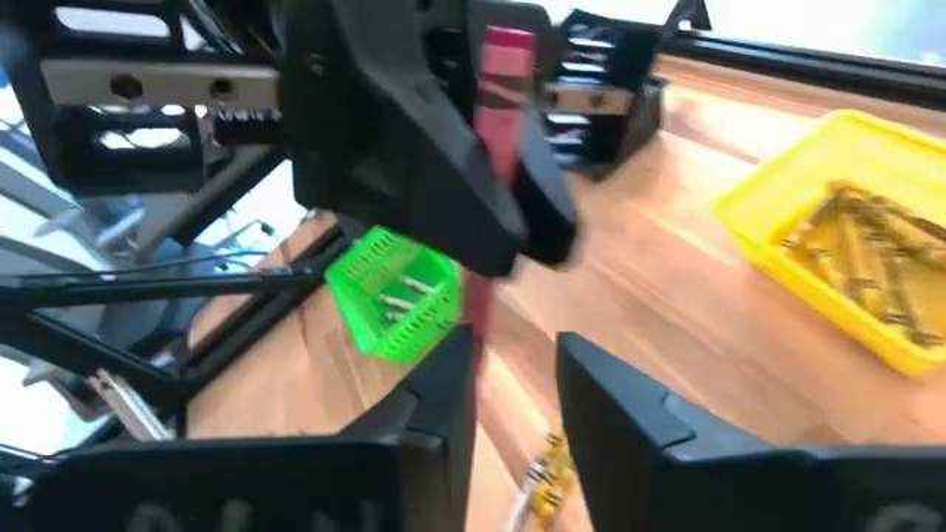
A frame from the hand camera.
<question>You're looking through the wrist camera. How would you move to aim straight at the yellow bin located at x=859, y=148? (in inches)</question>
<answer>right by 9.5 inches, then up by 0.7 inches</answer>
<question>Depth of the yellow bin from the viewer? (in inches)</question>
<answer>12.5 inches</answer>
